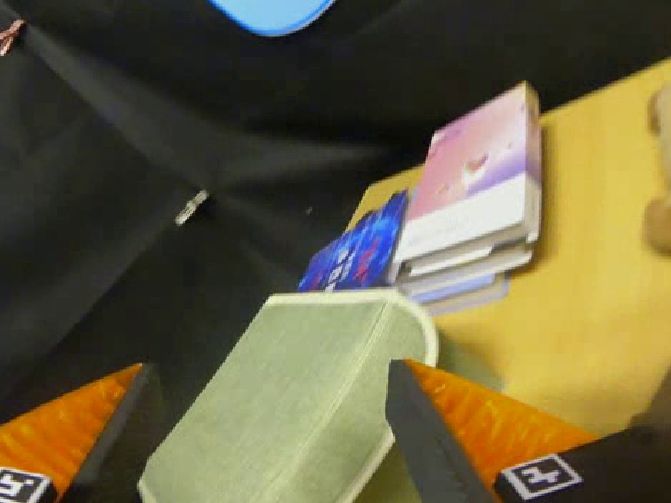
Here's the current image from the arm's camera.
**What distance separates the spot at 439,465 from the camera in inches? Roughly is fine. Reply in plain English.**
The camera is separated from the spot at 439,465 by 4 in.

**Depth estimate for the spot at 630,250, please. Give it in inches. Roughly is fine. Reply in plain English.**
The camera sees the spot at 630,250 at a depth of 15 in.

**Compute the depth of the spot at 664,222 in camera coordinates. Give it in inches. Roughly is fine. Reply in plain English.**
From the lens, the spot at 664,222 is about 12 in away.

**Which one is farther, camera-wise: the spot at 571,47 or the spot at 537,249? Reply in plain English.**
Comparing the spot at 537,249 and the spot at 571,47, the more distant object is the spot at 571,47.

